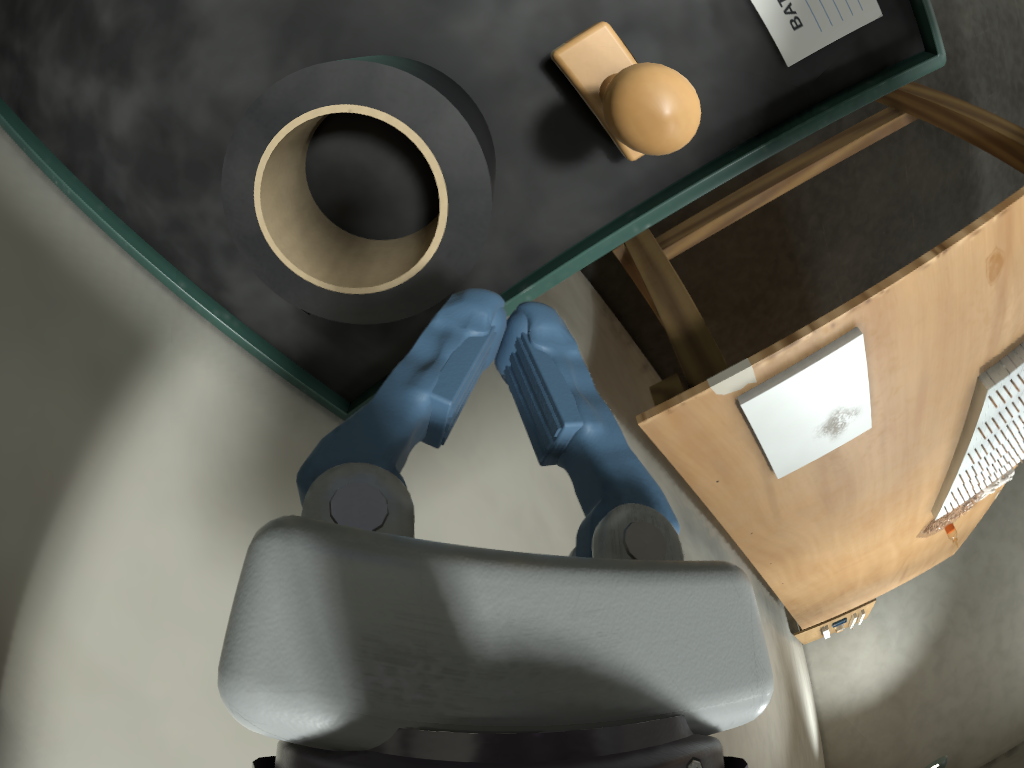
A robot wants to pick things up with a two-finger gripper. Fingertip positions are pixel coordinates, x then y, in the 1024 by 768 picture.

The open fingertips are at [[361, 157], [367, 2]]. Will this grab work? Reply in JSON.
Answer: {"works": true}

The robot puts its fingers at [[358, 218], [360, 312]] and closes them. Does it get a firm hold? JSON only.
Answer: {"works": true}

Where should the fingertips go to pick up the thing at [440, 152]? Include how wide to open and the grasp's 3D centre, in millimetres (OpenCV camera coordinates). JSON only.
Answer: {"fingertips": [[258, 91], [326, 148]], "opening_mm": 44, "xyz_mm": [-96, -115, 148]}

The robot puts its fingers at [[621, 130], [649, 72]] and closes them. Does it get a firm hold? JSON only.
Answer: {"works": false, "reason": "too_narrow"}

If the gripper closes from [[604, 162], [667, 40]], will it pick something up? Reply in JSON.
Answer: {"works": true}

